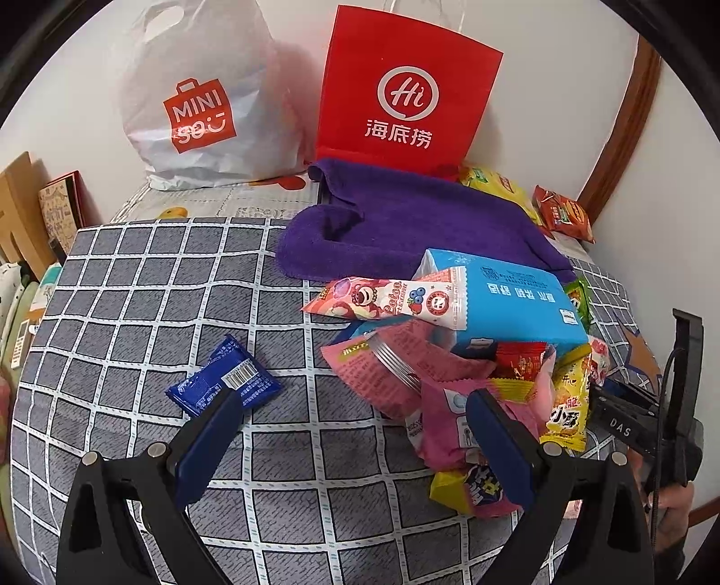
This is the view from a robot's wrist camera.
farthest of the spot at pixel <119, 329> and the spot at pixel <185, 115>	The spot at pixel <185, 115>
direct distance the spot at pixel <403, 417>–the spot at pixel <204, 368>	13 cm
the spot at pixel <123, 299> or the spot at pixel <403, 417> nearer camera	The spot at pixel <403, 417>
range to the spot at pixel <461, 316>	16 cm
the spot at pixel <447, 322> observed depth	16 cm
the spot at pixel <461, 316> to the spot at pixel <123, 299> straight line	27 cm
